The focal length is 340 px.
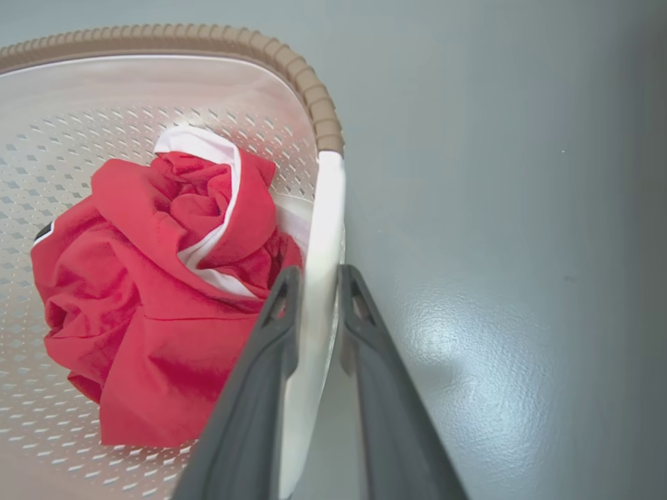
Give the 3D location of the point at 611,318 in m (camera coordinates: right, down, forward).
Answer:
(0.167, 0.041, 0.214)

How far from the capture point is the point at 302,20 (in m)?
0.31

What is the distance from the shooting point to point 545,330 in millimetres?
220

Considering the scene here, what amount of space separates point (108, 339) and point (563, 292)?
27.7cm

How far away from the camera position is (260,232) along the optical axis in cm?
18.5

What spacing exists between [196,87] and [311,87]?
3.12 inches

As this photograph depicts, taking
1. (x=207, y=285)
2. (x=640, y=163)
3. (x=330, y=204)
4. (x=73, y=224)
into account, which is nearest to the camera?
(x=330, y=204)

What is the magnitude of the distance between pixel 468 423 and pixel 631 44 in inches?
11.19

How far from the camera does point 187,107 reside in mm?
180

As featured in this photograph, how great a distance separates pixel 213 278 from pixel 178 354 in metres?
0.04

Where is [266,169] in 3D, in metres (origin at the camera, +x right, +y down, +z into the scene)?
(-0.038, -0.046, 0.192)

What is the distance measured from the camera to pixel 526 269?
9.02 inches

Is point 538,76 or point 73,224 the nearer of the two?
point 73,224

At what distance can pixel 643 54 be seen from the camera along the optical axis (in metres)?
0.24

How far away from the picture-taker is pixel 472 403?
0.22 m

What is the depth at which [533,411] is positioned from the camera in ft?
0.70

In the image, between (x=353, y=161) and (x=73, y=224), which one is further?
(x=353, y=161)

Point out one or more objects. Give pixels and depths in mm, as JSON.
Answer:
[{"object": "garment", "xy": [152, 320], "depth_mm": 156}, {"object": "white handle", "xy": [322, 207], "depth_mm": 108}]
